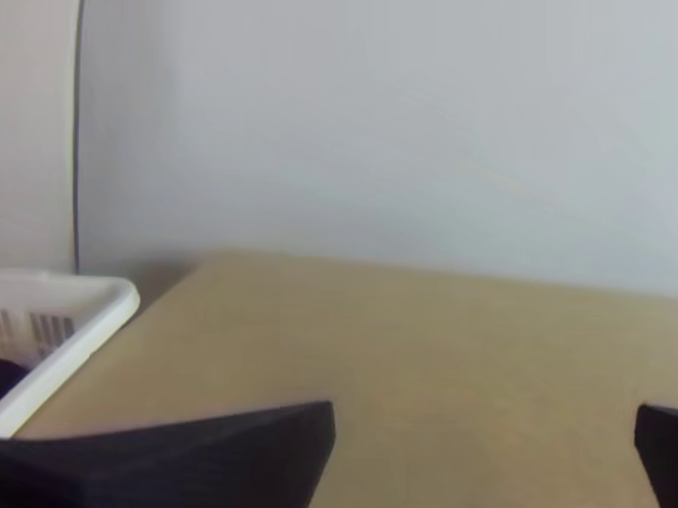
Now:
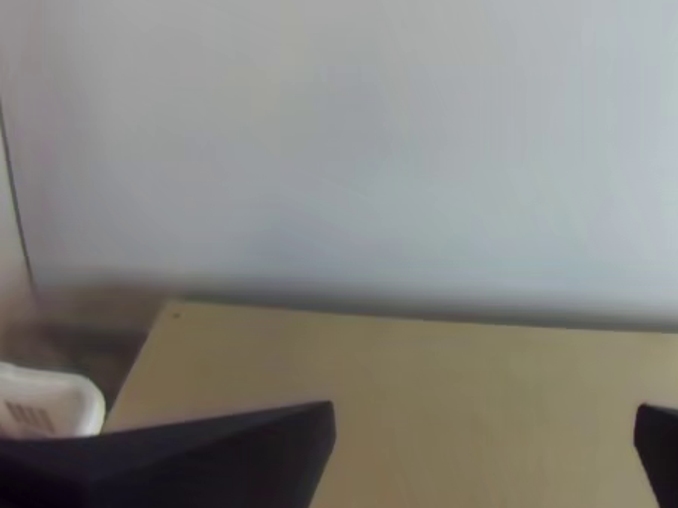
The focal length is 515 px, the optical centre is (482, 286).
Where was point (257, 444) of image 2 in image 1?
on the gripper
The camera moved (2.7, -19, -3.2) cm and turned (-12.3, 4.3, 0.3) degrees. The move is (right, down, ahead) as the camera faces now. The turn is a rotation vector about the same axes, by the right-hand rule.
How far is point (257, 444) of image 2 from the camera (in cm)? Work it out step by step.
Match in image 1: it moves with the camera, so can't triangulate
Depth by eye ≈ 7.3 cm
